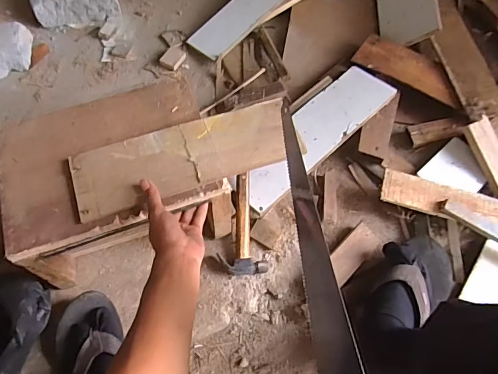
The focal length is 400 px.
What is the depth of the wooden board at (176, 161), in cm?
61.0
